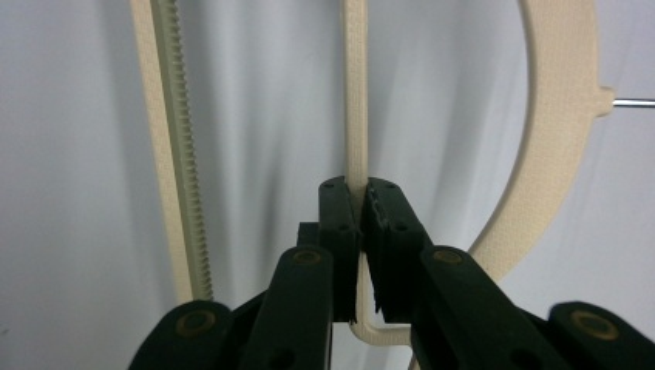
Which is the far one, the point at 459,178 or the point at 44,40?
point at 459,178
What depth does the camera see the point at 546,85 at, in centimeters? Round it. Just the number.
8
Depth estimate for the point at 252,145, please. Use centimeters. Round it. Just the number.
13
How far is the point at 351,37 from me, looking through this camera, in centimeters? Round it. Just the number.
8
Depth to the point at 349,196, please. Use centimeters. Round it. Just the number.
9
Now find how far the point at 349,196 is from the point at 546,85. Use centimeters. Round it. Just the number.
6
